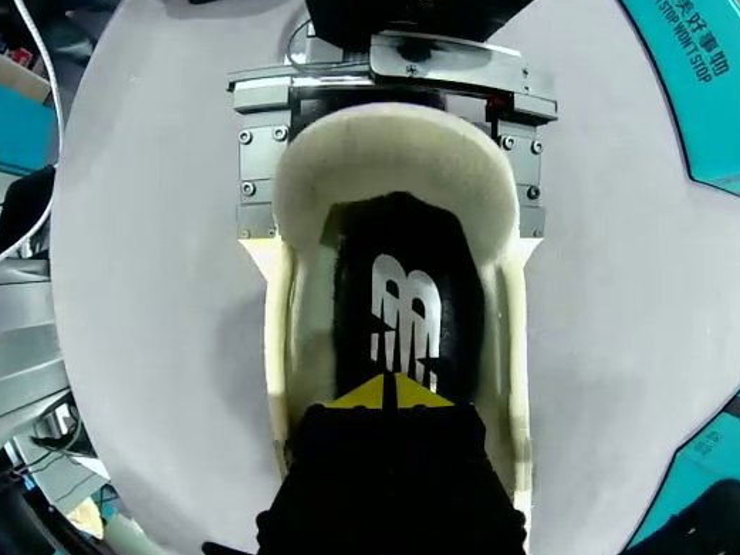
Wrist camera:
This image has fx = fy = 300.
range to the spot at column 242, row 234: 4 inches
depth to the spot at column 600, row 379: 6 inches
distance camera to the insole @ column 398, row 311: 4 inches
